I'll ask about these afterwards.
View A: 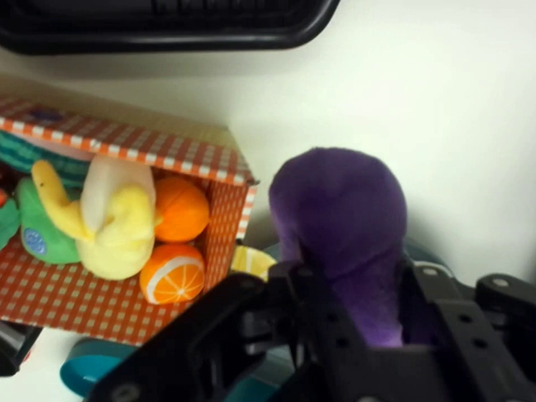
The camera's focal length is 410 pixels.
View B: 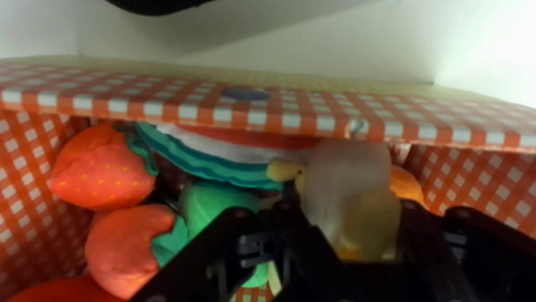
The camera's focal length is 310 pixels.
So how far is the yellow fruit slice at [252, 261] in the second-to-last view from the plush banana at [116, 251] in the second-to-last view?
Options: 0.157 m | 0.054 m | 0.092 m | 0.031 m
0.092 m
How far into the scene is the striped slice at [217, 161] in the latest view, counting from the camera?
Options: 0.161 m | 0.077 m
0.161 m
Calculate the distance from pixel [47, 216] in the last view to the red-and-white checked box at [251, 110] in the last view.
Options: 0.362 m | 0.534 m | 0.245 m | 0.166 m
0.166 m
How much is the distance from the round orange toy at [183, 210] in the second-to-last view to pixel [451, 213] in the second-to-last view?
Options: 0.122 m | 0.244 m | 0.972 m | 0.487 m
0.244 m
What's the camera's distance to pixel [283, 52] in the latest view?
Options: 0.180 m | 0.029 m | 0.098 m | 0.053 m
0.180 m
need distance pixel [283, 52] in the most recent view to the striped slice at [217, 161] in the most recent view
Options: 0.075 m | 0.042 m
0.075 m
